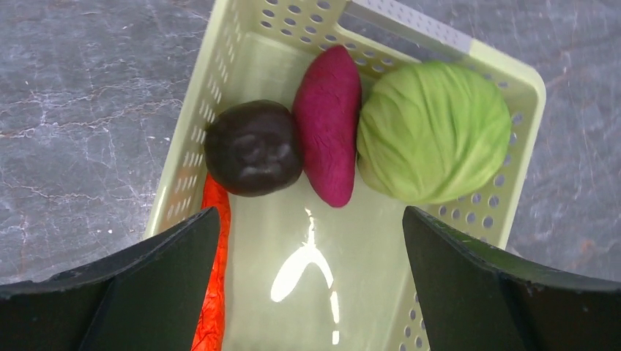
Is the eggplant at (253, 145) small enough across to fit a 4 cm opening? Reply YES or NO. NO.
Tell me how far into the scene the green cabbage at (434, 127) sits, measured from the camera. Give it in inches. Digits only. 6.9
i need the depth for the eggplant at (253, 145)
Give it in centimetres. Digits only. 18.9
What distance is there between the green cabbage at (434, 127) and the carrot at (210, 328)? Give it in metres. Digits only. 0.190
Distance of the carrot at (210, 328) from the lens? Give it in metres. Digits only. 0.209
